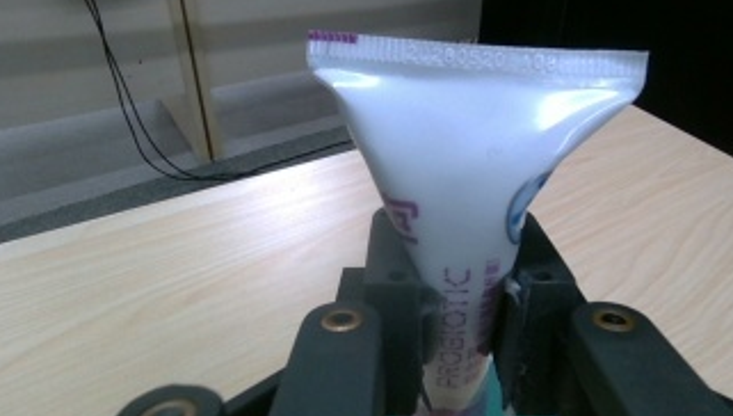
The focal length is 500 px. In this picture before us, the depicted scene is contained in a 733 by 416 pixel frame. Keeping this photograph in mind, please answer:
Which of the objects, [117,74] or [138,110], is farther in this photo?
[138,110]

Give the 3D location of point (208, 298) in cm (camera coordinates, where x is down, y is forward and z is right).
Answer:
(5.9, 33.3, -10.3)

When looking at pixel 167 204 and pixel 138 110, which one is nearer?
pixel 167 204

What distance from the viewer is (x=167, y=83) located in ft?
4.391

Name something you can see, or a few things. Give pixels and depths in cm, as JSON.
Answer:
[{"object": "white tube", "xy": [455, 195], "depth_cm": 7.6}]

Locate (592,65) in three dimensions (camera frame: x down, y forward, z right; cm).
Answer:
(-2.1, 7.2, 3.4)

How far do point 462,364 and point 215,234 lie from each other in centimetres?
31.8

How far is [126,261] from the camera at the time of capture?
0.355 metres

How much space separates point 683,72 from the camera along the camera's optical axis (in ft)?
3.496

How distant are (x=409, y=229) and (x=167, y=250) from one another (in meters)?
0.323

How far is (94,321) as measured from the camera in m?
0.316

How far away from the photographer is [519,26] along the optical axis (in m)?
1.373

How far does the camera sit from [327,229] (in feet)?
1.278

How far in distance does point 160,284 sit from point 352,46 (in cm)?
30.6

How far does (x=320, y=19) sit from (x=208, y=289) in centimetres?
126.3

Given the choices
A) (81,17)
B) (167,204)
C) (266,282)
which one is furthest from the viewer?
(81,17)

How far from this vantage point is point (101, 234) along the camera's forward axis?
0.376 metres

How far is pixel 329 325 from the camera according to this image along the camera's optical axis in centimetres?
7.1
